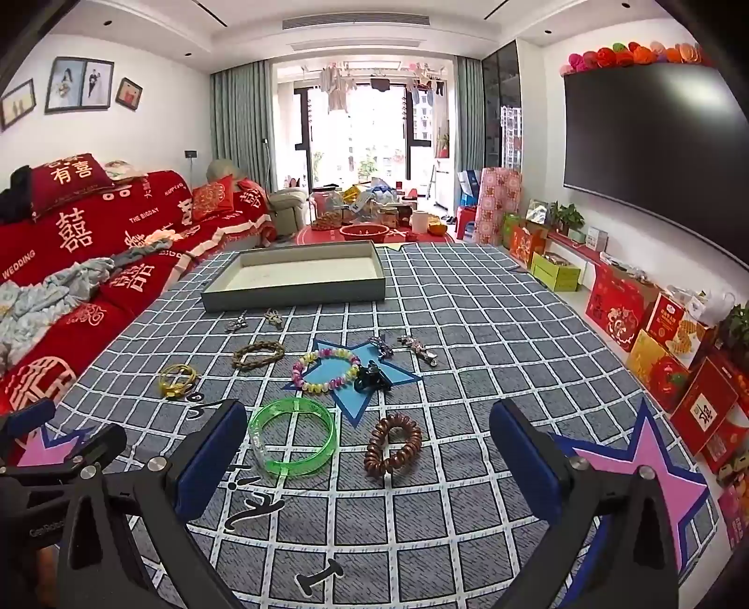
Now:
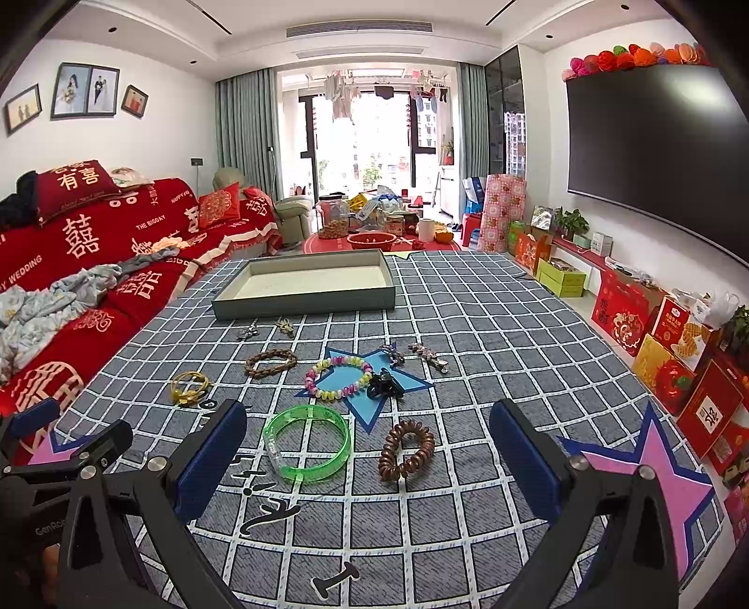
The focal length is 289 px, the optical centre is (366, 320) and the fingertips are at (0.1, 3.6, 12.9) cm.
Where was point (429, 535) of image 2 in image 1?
[414, 532]
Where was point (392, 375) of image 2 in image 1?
[380, 368]
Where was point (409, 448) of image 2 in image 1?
[396, 443]
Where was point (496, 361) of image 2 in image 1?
[487, 354]
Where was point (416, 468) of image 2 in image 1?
[403, 463]
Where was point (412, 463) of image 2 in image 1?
[397, 458]
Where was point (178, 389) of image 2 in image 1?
[166, 382]
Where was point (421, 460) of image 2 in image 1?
[407, 455]
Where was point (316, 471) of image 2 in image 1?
[301, 466]
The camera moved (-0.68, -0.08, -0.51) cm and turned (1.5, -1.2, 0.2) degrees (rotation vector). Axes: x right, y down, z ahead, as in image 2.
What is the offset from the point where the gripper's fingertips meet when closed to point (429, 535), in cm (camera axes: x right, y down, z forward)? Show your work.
Match in image 1: (414, 532)
Lens distortion: too large to triangulate
Depth by eye ~ 15.1 cm
Right of the camera ~ 4.2 cm
Down from the camera ~ 14.4 cm
Offset = (right, down, depth) - fingertips = (4.2, 14.4, 15.1) - (0.1, 3.6, 12.9) = (4.1, 10.8, 2.2) cm
If I closed now, would that point be between the fingertips? no
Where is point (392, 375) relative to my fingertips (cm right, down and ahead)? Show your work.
Match in image 1: (380, 368)
Lens distortion: small
Without the rotation = (380, 368) rotated by (-1.5, 1.2, -0.2) degrees = (386, 376)
Disparity in x = 386 - 392 = -6 px, too small to triangulate
Depth by eye ~ 27.9 cm
Right of the camera ~ 2.6 cm
Down from the camera ~ 5.5 cm
Offset = (right, down, depth) - fingertips = (2.6, 5.5, 27.9) - (0.1, 3.6, 12.9) = (2.5, 1.9, 15.0) cm
If I closed now, would that point be between the fingertips? no
